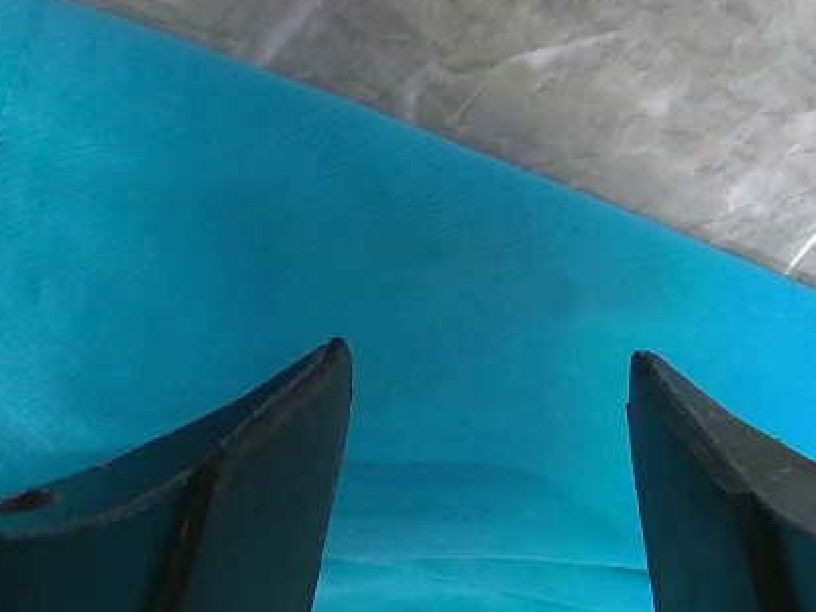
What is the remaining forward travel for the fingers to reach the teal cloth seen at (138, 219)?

1.8 cm.

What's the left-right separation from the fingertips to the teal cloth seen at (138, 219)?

Should be 6.7 cm left.

